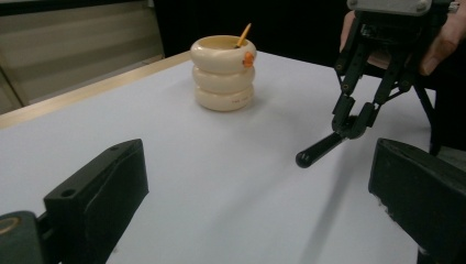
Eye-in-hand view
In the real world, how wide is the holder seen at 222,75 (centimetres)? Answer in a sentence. The breadth of the holder seen at 222,75 is about 9.8 cm.
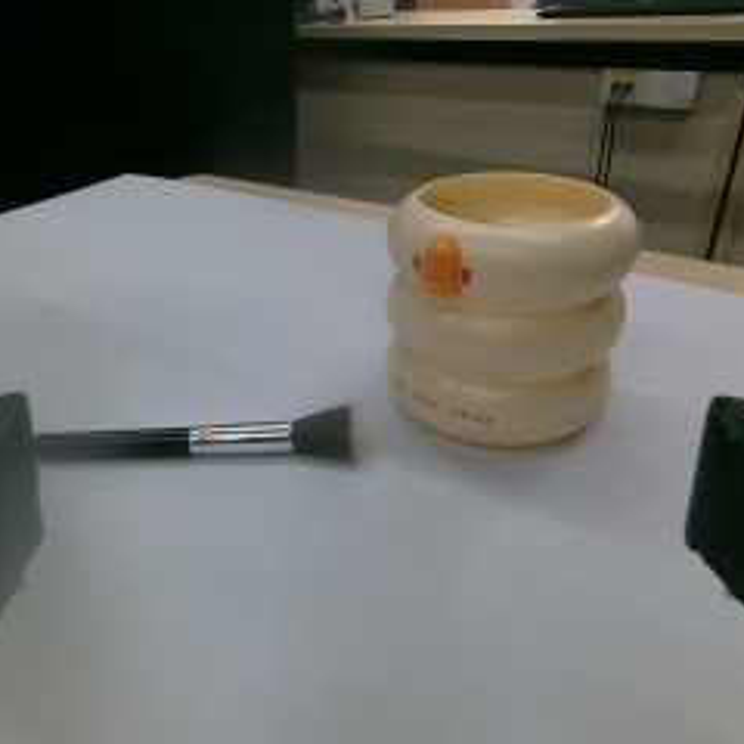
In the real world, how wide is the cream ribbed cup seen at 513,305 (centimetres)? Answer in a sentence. The breadth of the cream ribbed cup seen at 513,305 is about 9.5 cm.
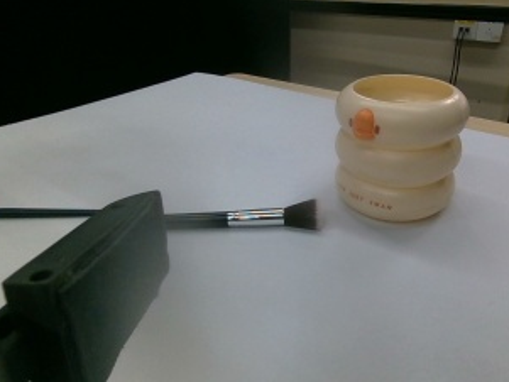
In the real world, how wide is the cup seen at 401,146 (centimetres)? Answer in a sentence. The breadth of the cup seen at 401,146 is about 9.6 cm.
